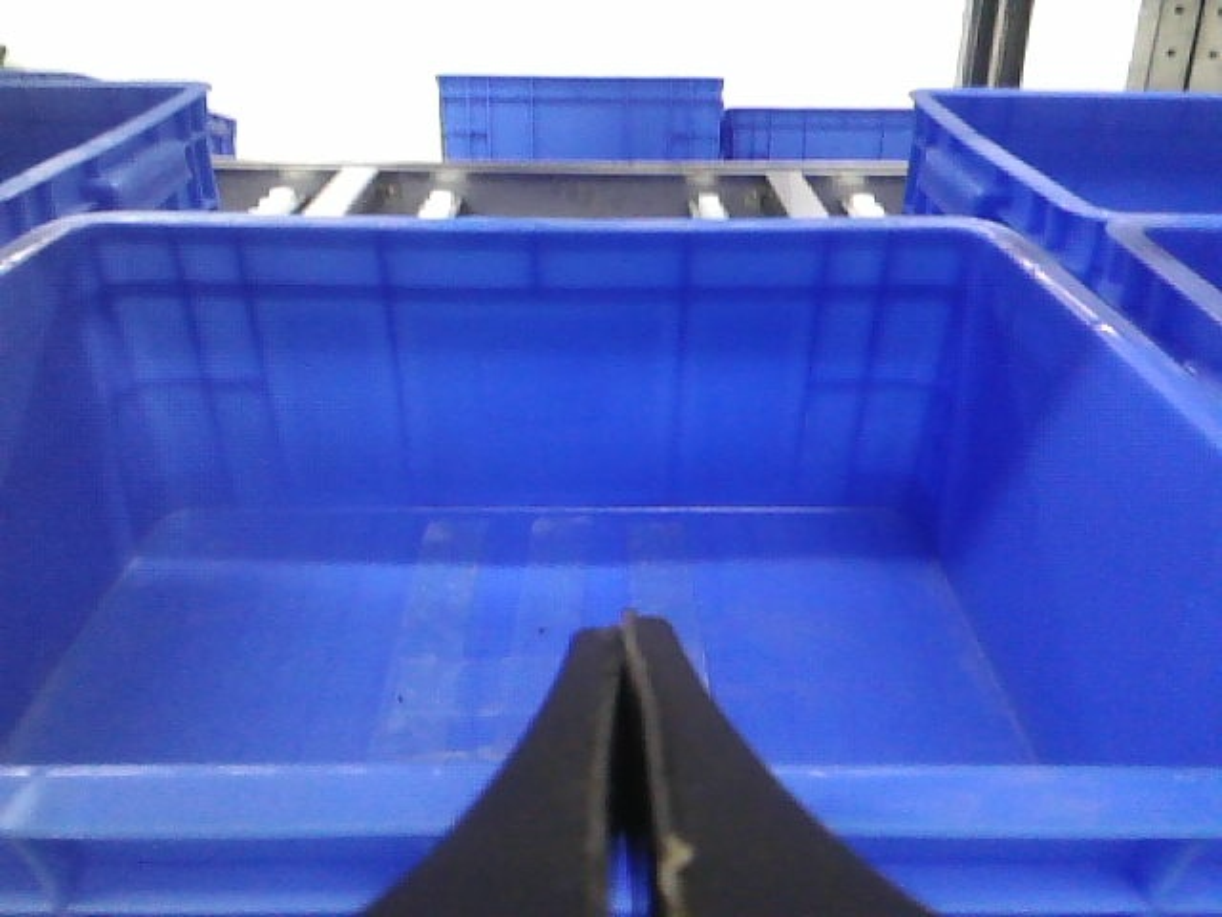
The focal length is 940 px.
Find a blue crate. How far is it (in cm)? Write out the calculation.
Location: (493, 115)
Endpoints: (442, 118), (720, 118)
Apparent size = 720 - 442 = 278 px
True size ~ 43.1 cm
Depth = focal length * true size / apparent size = 940 * 43.1 / 278 = 145.7 cm
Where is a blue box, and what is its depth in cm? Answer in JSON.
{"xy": [753, 132], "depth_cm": 179.4}
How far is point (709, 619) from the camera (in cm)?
43.7
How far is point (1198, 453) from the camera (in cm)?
27.7
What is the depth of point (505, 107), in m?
1.446
